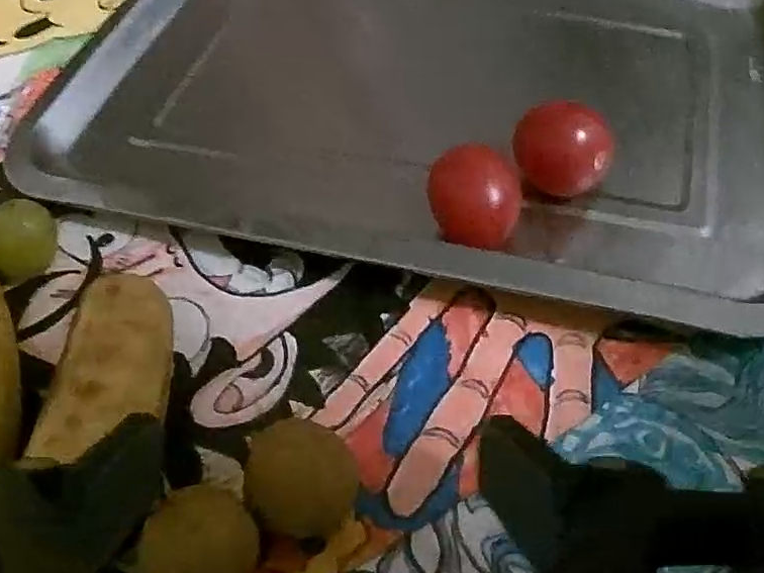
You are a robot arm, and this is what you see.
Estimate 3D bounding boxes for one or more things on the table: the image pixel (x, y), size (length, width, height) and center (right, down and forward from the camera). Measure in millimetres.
1. brown round fruit: [302, 481], [23, 22, 22], [-17, 45, 164] mm

